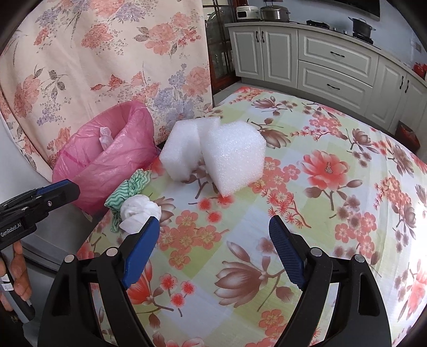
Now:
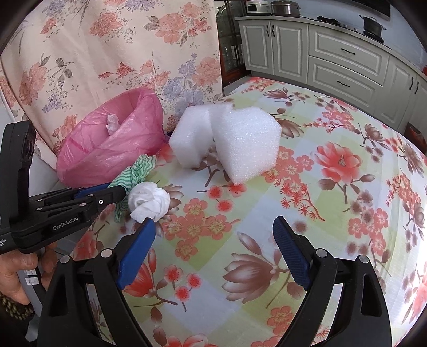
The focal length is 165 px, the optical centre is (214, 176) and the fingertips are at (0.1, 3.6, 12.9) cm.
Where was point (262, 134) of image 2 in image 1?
[247, 149]
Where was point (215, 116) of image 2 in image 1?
[203, 131]
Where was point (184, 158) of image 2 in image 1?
[174, 172]
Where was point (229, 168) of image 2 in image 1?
[217, 181]
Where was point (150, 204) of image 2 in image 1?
[140, 216]
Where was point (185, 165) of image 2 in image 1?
[175, 178]
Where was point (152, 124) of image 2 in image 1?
[143, 138]
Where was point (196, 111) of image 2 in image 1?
[185, 126]
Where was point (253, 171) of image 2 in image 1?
[240, 183]
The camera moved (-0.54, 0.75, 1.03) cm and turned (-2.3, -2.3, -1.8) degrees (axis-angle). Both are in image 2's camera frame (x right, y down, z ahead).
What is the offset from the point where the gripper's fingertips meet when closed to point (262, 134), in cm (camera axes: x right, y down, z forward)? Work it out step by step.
Match in image 1: (247, 149)
Lens distortion: small
Corrected for the turn = (247, 149) rotated by (2.3, 2.3, 1.8) degrees = (255, 143)
Shift in y = 143 − 134 = 9 px, too small to triangulate
Depth by eye ≈ 14.9 cm
Right of the camera ≈ 4.6 cm
Down from the camera ≈ -4.0 cm
Offset = (right, down, depth) − fingertips = (4.6, -4.0, 14.9) − (0.1, 3.6, 12.9) = (4.5, -7.6, 2.0) cm
Between the fingers? no
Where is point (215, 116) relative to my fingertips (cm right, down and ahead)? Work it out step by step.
Match in image 1: (203, 131)
Lens distortion: small
Corrected for the turn = (203, 131) rotated by (2.3, 2.3, 1.8) degrees = (211, 124)
Shift in y = 124 − 116 = 8 px, too small to triangulate
Depth by eye ≈ 21.8 cm
Right of the camera ≈ 0.1 cm
Down from the camera ≈ -8.3 cm
Offset = (right, down, depth) − fingertips = (0.1, -8.3, 21.8) − (0.1, 3.6, 12.9) = (0.0, -11.9, 8.9) cm
Between the fingers? no
